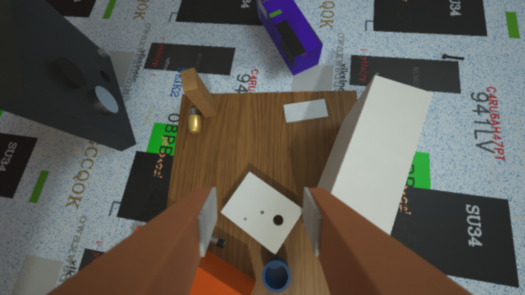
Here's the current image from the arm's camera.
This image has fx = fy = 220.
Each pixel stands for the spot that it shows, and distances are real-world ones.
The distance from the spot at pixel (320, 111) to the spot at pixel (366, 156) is 16 cm.
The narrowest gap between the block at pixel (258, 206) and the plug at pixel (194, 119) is 11 cm.
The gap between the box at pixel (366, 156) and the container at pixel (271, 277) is 5 cm.
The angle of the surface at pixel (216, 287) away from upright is 90 degrees.
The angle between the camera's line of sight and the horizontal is 74 degrees.
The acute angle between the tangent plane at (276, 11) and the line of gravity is 90 degrees.
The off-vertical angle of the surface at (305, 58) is 0 degrees.
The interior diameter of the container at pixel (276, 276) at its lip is 3 cm.
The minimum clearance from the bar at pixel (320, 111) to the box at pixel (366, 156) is 2 cm.
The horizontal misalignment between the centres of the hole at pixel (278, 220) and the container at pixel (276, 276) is 6 cm.
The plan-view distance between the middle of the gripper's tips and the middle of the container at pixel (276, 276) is 8 cm.
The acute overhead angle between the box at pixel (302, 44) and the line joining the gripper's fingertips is 65 degrees.
